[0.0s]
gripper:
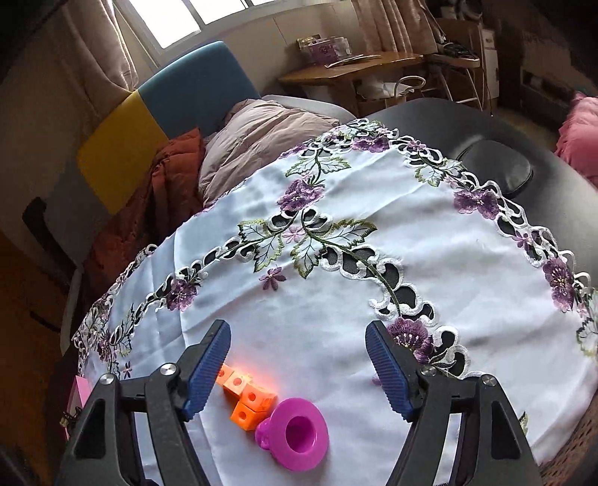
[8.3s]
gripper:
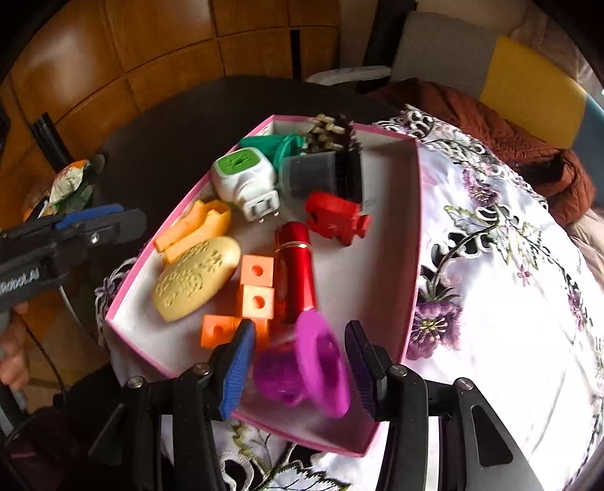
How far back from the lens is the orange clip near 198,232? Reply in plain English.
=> 0.162 m from the camera.
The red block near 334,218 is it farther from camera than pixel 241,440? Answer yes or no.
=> yes
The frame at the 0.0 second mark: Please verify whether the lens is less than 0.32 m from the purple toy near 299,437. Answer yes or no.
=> yes
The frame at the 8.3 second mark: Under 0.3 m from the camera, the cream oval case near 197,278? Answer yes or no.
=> yes
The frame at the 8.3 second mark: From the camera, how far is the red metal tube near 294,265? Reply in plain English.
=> 0.140 m, roughly.
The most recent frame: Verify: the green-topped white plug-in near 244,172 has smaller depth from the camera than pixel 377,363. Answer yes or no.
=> no
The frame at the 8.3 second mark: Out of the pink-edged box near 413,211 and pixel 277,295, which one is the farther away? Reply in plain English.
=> I'd go with the pink-edged box near 413,211.
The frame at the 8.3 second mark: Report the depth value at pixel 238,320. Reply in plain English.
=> The depth is 0.129 m.
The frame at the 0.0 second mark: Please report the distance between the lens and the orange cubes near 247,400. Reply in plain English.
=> Roughly 0.158 m from the viewpoint.
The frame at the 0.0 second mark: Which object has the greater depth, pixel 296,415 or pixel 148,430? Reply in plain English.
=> That would be pixel 148,430.
